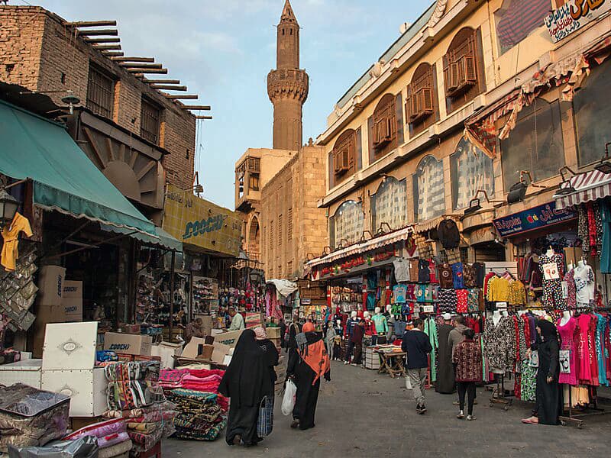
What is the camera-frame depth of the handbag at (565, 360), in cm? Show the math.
Edges: (564, 349), (565, 373)
True size across the view: about 35.3 cm
Size in the image = sqrt((565 - 564)^2 + (373 - 349)^2) = 24 px
Focal length: about 490 px
Distance from the camera = focal length * true size / size in the image = 490 * 35.3 / 24 = 720.7 cm
